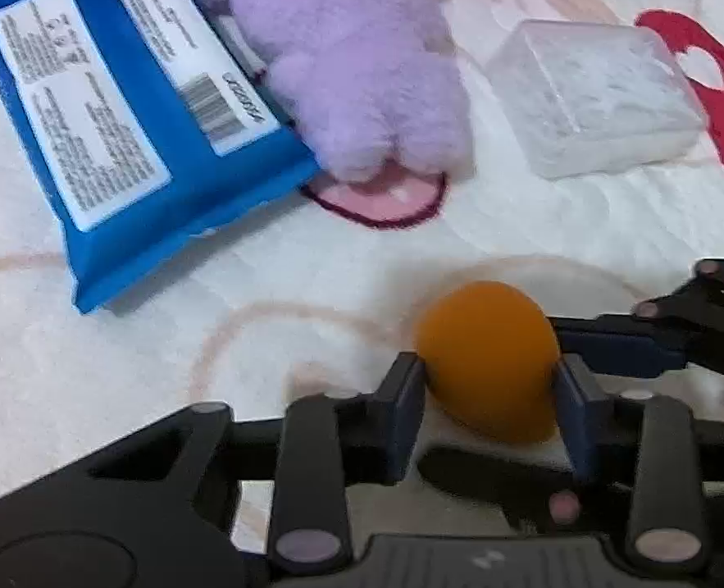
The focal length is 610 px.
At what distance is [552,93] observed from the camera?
0.699 feet

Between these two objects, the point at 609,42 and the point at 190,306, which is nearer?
the point at 190,306

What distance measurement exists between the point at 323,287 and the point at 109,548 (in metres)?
0.125

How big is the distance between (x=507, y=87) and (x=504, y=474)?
148 millimetres

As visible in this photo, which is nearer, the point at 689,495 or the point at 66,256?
the point at 689,495

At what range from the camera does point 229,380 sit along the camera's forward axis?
162mm

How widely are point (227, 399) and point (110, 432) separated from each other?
0.109 feet

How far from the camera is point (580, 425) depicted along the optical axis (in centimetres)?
10.6

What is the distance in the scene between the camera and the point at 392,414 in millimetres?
110

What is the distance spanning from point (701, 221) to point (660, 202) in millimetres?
26

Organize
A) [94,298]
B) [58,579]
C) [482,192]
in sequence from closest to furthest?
1. [58,579]
2. [94,298]
3. [482,192]

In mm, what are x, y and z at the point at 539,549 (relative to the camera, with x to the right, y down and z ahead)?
(18, 29, 61)

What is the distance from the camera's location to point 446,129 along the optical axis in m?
0.188

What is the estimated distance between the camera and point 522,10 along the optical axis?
0.259 meters

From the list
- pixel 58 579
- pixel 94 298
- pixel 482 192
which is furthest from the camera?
pixel 482 192

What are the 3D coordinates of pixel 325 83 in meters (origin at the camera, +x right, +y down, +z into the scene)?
(-0.012, -0.063, 0.177)

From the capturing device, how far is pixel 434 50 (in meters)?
0.206

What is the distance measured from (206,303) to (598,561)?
0.132 metres

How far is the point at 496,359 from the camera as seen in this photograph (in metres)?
0.150

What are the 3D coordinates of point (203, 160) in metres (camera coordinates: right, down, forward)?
(-0.045, -0.036, 0.165)

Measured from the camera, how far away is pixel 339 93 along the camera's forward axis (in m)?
0.176

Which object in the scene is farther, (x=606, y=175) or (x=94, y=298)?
(x=606, y=175)

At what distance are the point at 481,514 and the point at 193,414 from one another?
102 millimetres
